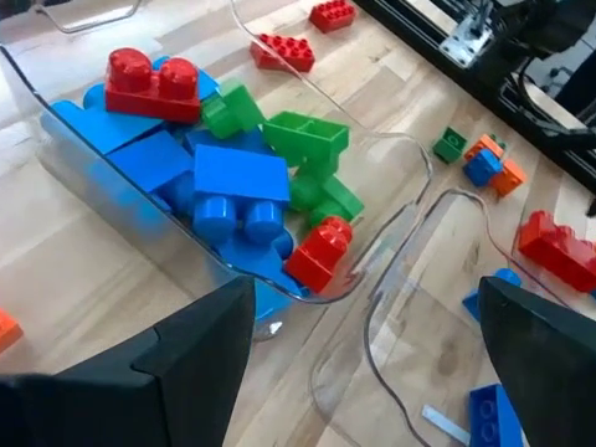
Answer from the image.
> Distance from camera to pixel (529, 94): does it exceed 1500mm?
No
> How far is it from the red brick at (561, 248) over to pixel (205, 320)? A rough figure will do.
45cm
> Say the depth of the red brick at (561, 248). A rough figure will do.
41cm
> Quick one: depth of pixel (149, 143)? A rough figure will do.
29cm
